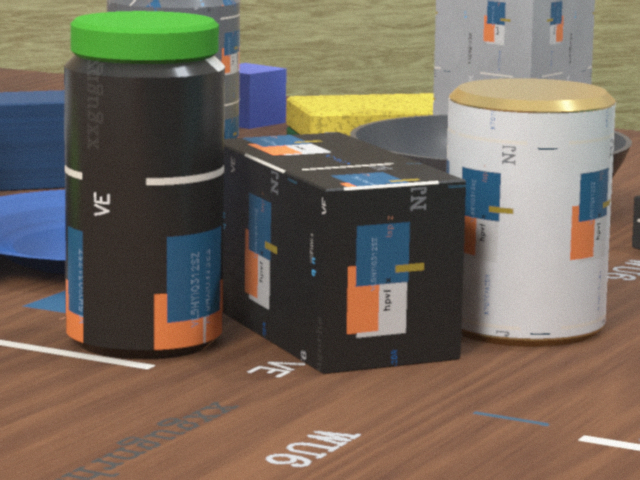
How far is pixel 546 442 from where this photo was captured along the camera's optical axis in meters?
0.877

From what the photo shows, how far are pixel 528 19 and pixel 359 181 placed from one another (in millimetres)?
426

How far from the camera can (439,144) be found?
133.6 centimetres

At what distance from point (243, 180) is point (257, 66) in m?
0.570

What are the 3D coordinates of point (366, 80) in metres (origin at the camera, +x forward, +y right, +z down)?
(3.908, 0.079, -0.272)

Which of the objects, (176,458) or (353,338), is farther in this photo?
(353,338)

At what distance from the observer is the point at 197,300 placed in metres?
0.981

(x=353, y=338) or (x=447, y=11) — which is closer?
(x=353, y=338)

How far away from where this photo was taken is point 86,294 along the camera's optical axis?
97.9cm

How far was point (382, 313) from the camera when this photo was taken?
38.16 inches

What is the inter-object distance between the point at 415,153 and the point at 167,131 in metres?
0.388

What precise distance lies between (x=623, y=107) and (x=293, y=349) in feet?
10.494

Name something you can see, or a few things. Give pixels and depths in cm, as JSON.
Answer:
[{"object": "box", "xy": [343, 251], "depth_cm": 95.5}, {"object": "can", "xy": [533, 208], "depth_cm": 99.7}]

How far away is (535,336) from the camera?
3.310 ft

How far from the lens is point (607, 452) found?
86.6 centimetres

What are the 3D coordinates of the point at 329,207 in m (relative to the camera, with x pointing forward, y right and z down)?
(0.949, 0.004, -0.013)

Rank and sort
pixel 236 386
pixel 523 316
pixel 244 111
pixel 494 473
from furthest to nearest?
pixel 244 111
pixel 523 316
pixel 236 386
pixel 494 473

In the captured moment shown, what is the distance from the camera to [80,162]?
0.969 m
